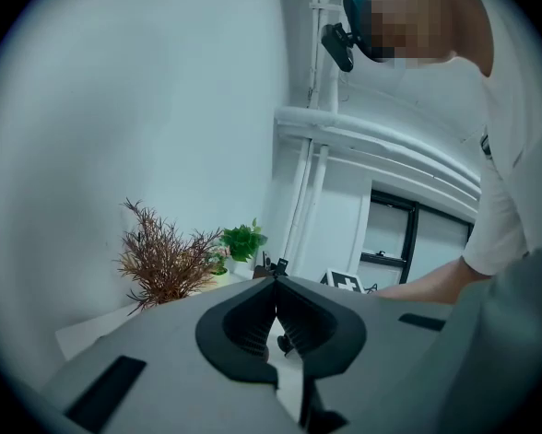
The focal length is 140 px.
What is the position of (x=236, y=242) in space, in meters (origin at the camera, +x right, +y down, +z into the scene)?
(-0.159, 0.120, 0.629)

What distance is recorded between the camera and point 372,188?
5.209 feet

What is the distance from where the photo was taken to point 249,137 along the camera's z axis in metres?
0.769

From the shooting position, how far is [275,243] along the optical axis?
4.938ft

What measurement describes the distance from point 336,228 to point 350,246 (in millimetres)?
260

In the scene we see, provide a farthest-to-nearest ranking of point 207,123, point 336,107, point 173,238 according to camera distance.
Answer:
point 336,107
point 207,123
point 173,238

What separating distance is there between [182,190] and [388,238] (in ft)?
7.546

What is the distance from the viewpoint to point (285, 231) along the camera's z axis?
1291mm

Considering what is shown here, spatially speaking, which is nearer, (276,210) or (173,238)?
(173,238)

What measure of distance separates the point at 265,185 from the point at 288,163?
437mm

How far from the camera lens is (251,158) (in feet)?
2.876

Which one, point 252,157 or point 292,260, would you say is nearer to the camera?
point 252,157

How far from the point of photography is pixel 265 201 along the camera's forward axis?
1.459m

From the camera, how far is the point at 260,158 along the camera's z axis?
1.038m

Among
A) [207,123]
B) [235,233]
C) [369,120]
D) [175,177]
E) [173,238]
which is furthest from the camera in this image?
[369,120]

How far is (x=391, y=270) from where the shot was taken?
5.021ft

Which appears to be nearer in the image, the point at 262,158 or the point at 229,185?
the point at 229,185

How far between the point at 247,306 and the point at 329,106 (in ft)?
4.950

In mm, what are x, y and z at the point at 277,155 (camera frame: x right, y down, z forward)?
(78, -716, 1522)

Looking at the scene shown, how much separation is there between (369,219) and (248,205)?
5.293 ft

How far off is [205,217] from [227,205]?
0.604 feet

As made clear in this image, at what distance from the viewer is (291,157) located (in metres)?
1.541

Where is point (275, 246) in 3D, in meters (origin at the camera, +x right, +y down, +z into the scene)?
(0.044, 0.323, 1.499)
